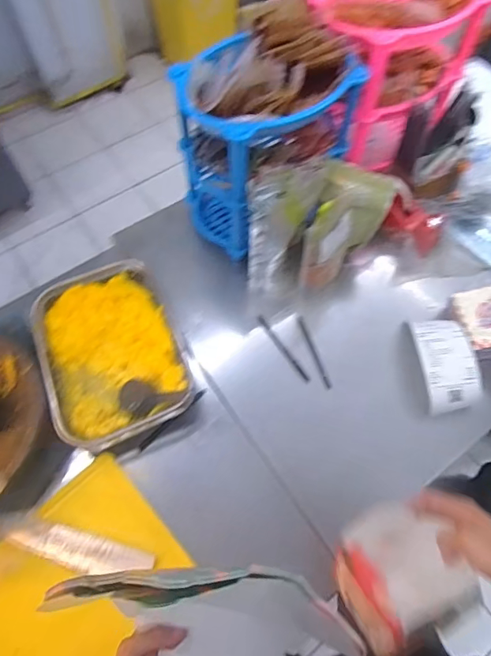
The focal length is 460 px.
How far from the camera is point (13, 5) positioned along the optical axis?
175.6 centimetres

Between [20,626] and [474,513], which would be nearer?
[474,513]

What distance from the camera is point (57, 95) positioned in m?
2.058

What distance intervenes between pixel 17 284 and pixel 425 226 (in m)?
1.558

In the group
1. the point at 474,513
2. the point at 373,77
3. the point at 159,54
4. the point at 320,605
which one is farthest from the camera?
the point at 159,54

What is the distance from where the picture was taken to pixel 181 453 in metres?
0.714

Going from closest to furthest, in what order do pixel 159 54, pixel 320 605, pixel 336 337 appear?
1. pixel 320 605
2. pixel 336 337
3. pixel 159 54

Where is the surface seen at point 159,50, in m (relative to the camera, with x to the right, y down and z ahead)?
(-0.447, -1.445, 2.308)

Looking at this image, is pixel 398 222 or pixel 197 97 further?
pixel 398 222

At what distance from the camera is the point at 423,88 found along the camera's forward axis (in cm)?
82.1

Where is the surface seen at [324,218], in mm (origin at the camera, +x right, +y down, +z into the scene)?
(122, -170, 698)

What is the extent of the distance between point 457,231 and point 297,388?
451mm

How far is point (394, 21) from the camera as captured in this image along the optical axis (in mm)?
691

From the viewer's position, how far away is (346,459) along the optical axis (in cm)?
72.7

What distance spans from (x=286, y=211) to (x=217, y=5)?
5.286 ft

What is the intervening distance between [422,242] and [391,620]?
618 millimetres

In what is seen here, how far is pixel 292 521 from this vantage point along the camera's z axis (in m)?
0.682

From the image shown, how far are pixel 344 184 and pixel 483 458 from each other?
1165 millimetres

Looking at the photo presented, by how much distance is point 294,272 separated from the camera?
2.826 ft

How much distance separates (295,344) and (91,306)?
1.161 feet

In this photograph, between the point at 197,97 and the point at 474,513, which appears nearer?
the point at 474,513

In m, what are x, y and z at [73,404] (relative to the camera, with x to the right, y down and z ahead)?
(-0.265, 0.116, 0.723)

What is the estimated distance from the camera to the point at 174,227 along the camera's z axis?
0.949 metres
